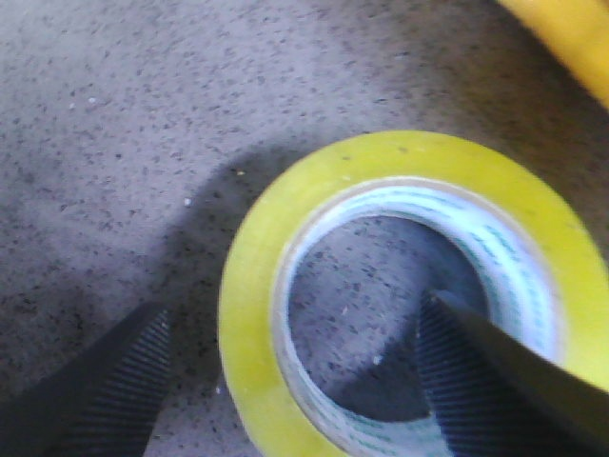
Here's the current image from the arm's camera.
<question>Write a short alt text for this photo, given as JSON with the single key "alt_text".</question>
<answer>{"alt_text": "A roll of yellowish tape on a speckled grey surface, with blurry dark gripper fingers at the lower edge"}</answer>
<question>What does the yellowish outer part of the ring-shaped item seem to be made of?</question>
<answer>It seems to be made of wound layers of plastic adhesive tape.</answer>
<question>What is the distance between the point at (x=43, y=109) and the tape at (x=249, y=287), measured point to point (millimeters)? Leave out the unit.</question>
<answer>141</answer>
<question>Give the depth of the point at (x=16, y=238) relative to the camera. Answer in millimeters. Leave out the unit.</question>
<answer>196</answer>
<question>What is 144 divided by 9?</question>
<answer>16</answer>
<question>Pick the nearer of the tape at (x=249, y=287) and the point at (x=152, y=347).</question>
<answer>point at (x=152, y=347)</answer>
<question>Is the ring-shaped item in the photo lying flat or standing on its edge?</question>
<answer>Lying flat</answer>
